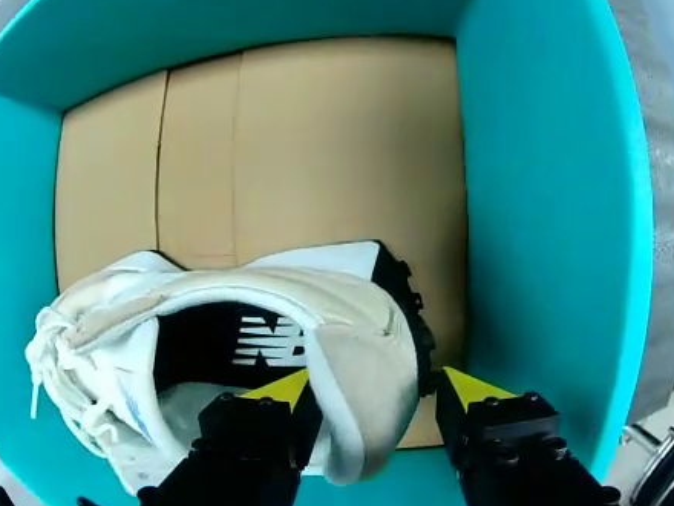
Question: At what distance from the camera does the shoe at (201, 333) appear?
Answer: Estimated at 156 mm.

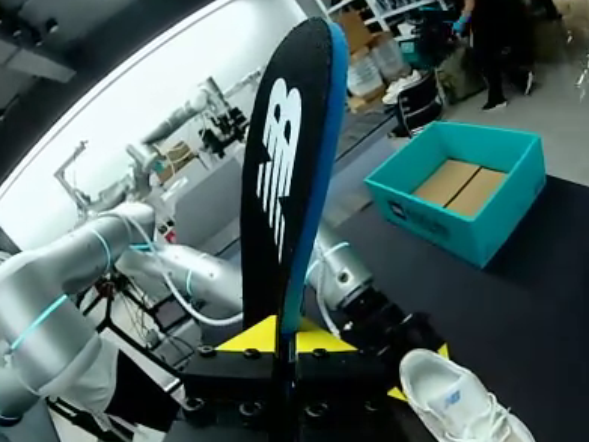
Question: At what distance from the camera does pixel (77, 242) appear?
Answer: Estimated at 448 mm.

